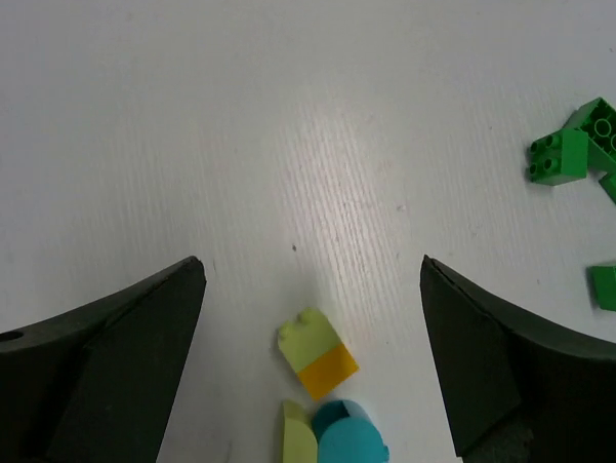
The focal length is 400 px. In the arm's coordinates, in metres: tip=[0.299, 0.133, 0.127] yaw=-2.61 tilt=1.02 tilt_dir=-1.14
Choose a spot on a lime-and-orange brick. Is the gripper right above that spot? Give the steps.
Lime-and-orange brick: at (311, 345)
Where the gripper would land: (291, 270)
Error right in the picture ≈ 0.011 m
Error up in the picture ≈ -0.043 m
Picture right, in the arm's axes = (cos(yaw), sin(yaw)) = (cos(-2.61), sin(-2.61)) = (-0.862, -0.507)
Picture up, in the arm's axes = (-sin(yaw), cos(yaw)) = (0.507, -0.862)
Move = error right × picture right + error up × picture up = 0.011 × (-0.862, -0.507) + (-0.043) × (0.507, -0.862) = (-0.031, 0.031) m
Target = tip + move = (0.299, 0.133) + (-0.031, 0.031) = (0.268, 0.164) m
Length of the move = √((-0.031)² + 0.031²) = 0.044 m
Lined up (within 0.02 m)? 0.044 ≥ 0.02, so no
